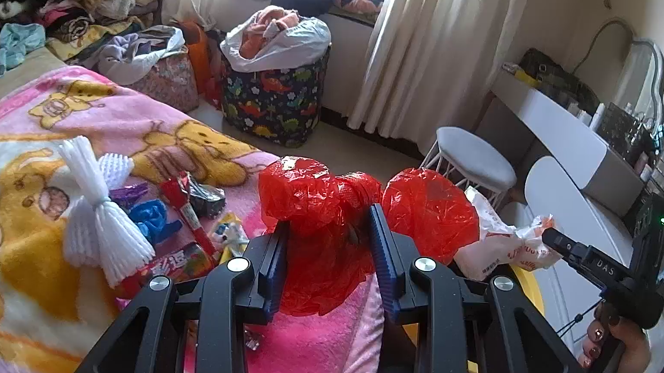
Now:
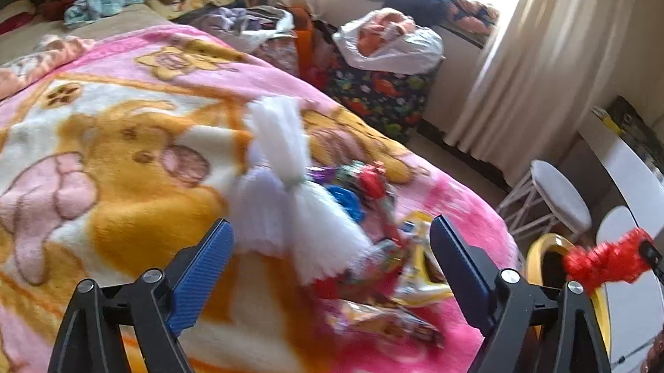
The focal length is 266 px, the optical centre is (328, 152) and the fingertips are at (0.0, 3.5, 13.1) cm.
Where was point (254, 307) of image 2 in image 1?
[91, 308]
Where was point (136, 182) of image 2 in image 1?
[23, 223]
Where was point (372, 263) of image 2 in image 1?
[174, 267]
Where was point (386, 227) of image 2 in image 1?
[192, 232]
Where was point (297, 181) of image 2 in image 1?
[97, 203]
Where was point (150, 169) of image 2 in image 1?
[31, 211]
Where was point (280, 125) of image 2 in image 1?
[78, 160]
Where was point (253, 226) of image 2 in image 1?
[73, 244]
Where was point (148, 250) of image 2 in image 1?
[30, 273]
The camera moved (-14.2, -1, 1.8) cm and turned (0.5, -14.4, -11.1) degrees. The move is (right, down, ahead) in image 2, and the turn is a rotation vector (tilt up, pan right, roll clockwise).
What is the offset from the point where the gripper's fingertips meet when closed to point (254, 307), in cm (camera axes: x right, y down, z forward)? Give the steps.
In image 1: (91, 308)
Lens distortion: too large to triangulate
Depth ≈ 16.4 cm
Right of the camera ≈ -5.4 cm
Down from the camera ≈ 11.2 cm
From the fingertips = (right, down, depth) - fingertips = (-5.4, 11.2, 16.4) - (0.0, 3.5, 13.1) = (-5.4, 7.7, 3.3) cm
Between the fingers? no
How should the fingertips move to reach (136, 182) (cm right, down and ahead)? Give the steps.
In image 1: (23, 223)
Lens distortion: significant, but it mostly cancels in the depth
Corrected for the turn = (23, 223) rotated by (-0.5, 14.4, 11.1) degrees = (139, 168)
Disparity in y = 168 - 182 = -14 px
Pixels from centre = 168 - 152 = 16 px
Depth = (focal length * move down - pixels from centre * move ahead) / disparity = (266 * (-1) - 16 * 1.8) / (-14) = (-266 - 28.8) / (-14) = -294.8 / (-14) = 21.1 cm
Right of the camera ≈ -18.9 cm
Down from the camera ≈ 2.9 cm
From the fingertips = (right, down, depth) - fingertips = (-18.9, 2.9, 21.1) - (0.0, 3.5, 13.1) = (-18.9, -0.6, 8.0) cm
Between the fingers? no
